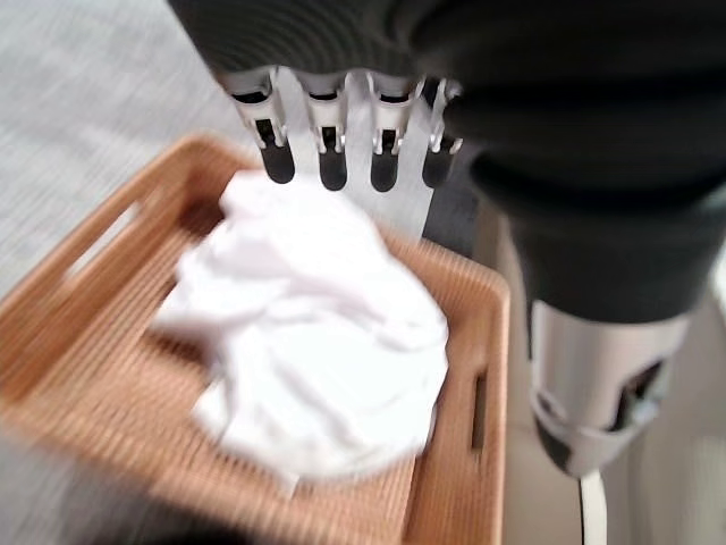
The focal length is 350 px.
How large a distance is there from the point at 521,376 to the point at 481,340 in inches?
2.70

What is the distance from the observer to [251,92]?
101 mm

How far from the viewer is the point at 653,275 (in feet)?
0.16

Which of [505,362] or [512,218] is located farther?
[505,362]

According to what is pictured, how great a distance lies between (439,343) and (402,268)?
0.344 feet

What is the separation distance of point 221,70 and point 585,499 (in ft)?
1.41

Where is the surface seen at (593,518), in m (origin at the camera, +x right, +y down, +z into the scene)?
(0.206, 0.211, 0.328)

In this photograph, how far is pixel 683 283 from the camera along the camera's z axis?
0.07 metres

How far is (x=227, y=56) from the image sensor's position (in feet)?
0.25

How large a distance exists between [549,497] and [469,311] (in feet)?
0.74

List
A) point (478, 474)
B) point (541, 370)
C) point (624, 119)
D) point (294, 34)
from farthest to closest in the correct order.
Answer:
1. point (478, 474)
2. point (541, 370)
3. point (294, 34)
4. point (624, 119)

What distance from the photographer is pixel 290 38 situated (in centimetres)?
6.8

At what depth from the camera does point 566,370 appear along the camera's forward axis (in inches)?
3.32

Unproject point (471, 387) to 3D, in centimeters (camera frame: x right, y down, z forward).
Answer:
(11.8, 11.4, 41.8)

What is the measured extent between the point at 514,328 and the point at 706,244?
1.325 feet

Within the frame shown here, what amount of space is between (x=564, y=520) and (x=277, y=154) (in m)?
0.39

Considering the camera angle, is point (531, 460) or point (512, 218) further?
point (531, 460)

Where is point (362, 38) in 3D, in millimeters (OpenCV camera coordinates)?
(-2, -47, 65)

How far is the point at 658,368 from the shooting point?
71 mm

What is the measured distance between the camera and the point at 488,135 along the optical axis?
6.1 cm

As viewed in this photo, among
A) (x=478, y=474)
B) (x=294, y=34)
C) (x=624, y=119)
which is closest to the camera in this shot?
(x=624, y=119)

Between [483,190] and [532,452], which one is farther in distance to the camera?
[532,452]

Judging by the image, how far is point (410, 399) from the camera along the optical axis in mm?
390
